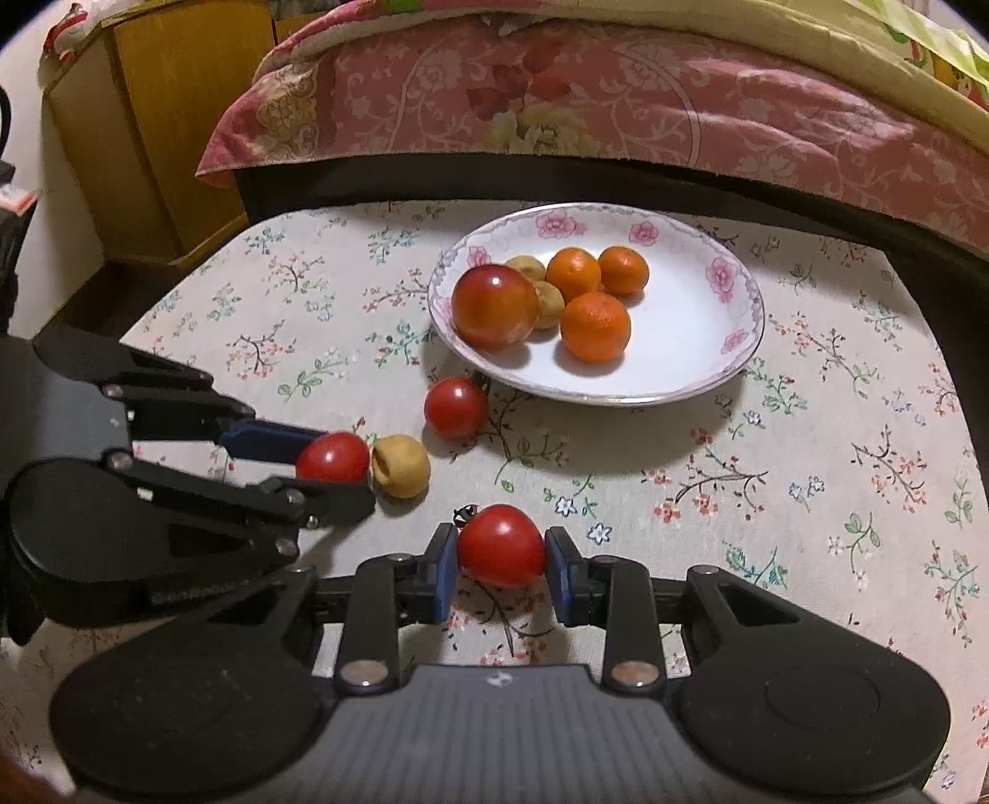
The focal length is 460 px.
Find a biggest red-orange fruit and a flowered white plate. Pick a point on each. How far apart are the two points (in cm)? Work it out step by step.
Biggest red-orange fruit: pixel (496, 305), depth ≈ 20.6 cm
Flowered white plate: pixel (698, 319), depth ≈ 24.2 cm
Gap across the image ≈ 11.6 cm
Depth gap = 24.2 − 20.6 = 3.6 cm
Distance = √(gap across the image² + depth gap²) = √(11.6² + 3.6²) = 12.1 cm
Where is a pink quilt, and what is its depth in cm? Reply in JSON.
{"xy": [444, 85], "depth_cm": 29.0}
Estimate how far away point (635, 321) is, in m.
0.249
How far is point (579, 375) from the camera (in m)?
0.226
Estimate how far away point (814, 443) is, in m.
0.196
